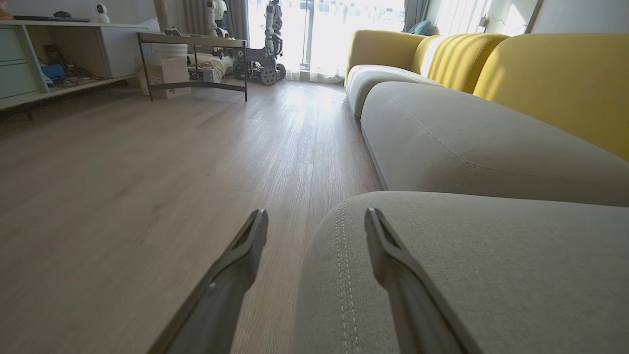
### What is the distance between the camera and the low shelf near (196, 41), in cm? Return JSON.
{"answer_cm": 176}

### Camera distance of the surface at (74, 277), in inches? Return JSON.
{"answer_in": 22}

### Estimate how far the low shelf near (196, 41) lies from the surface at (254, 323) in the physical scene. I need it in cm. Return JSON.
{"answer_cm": 194}

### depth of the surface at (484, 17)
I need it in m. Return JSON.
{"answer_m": 1.86}

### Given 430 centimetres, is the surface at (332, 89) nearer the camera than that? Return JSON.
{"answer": true}

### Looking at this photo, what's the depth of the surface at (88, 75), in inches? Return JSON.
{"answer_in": 65}

